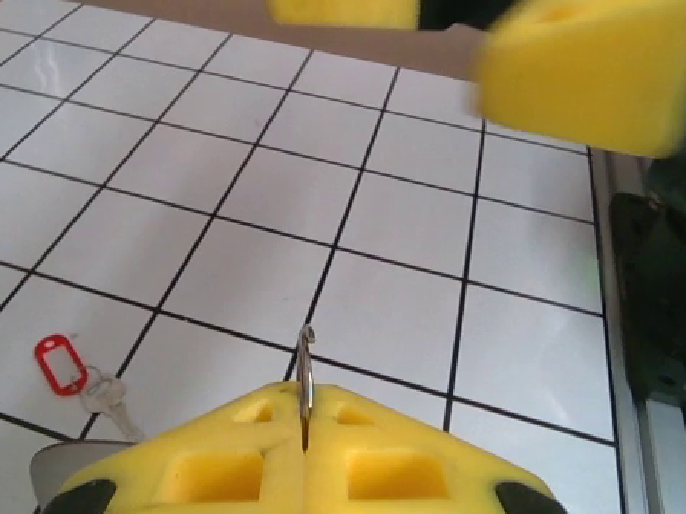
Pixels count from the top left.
(1) For alignment with the red tag, what lateral step should the arm take?
Solution: left: 0.151 m
(2) For alignment with the key seen at (101, 395), what lateral step should the arm take?
Solution: left: 0.117 m
(3) Give the along-axis distance from the fingertip plane to the key seen at (101, 395).
Solution: 0.204 m
(4) how far till the fingertips are even with the red tag
Solution: 0.226 m
